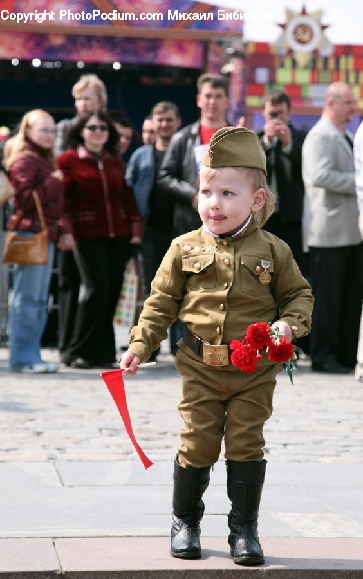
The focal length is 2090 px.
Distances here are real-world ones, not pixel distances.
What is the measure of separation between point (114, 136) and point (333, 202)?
186 centimetres

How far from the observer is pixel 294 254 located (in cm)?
1767

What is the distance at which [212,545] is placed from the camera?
290 inches

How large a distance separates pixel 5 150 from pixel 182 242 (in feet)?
33.4

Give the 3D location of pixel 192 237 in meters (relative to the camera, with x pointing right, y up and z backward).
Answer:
(0.04, 0.18, -7.36)

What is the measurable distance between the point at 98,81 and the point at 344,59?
2192cm

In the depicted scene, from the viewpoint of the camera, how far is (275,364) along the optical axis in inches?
285

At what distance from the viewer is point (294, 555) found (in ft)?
23.5

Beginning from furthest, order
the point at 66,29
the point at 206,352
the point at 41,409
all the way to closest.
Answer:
the point at 66,29
the point at 41,409
the point at 206,352

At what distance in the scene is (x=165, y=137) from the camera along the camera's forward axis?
1875cm

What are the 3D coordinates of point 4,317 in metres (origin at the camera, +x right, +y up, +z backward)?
(-1.74, -0.27, -20.50)

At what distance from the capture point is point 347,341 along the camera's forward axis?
1767 cm

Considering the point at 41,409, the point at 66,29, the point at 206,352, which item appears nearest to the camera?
the point at 206,352

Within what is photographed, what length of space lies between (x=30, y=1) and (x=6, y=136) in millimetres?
2638

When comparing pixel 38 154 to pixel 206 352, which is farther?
pixel 38 154

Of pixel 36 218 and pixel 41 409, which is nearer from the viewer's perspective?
pixel 41 409

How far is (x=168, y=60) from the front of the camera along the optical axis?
104 ft

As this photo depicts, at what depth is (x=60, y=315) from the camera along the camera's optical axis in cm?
1812

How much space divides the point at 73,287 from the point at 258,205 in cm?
1031

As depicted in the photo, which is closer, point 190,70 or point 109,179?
point 109,179

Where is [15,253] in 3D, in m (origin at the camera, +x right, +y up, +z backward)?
(-1.27, 0.27, -16.02)

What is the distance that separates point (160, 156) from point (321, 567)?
1178 cm

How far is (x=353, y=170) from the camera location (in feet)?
56.5
